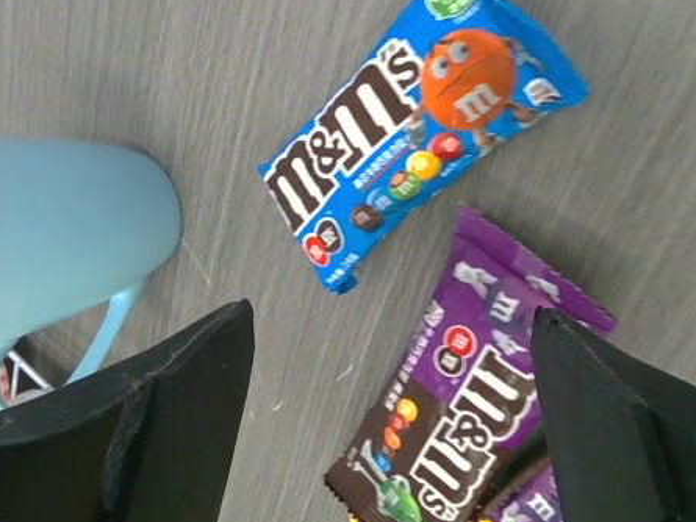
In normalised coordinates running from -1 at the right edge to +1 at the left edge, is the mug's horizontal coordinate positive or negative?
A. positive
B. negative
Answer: A. positive
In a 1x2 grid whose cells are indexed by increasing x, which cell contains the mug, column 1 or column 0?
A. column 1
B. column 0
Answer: B. column 0
